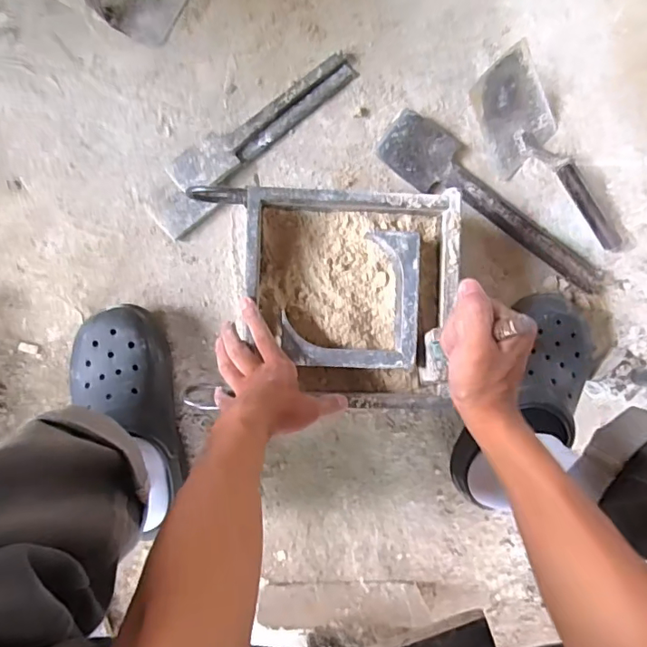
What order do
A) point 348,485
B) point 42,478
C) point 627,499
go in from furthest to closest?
point 348,485
point 627,499
point 42,478

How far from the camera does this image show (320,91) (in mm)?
680

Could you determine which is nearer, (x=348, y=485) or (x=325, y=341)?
(x=325, y=341)

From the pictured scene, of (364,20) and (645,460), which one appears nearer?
(645,460)

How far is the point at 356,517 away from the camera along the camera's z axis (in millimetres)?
651

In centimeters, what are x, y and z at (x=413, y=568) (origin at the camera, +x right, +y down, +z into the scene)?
(11.5, 31.2, 65.1)

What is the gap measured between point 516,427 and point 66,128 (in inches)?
25.58

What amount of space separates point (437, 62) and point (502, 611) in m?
0.729

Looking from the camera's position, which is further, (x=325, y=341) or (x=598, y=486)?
(x=325, y=341)

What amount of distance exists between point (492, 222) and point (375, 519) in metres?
0.413

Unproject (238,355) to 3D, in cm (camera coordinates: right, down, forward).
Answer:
(-8.6, 3.3, 51.8)

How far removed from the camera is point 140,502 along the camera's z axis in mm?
459

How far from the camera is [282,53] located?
68.9 cm

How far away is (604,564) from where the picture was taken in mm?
321

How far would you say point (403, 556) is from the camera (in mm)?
651

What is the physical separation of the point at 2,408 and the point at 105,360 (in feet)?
0.570

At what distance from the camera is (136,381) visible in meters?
0.575

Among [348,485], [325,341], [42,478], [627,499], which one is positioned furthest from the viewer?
[348,485]

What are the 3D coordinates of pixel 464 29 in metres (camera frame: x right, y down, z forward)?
(0.192, -0.400, 0.696)

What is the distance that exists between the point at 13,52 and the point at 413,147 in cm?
54.6

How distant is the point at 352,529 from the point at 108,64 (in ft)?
2.256

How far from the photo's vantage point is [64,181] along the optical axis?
0.659 metres

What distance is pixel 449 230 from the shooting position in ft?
1.784
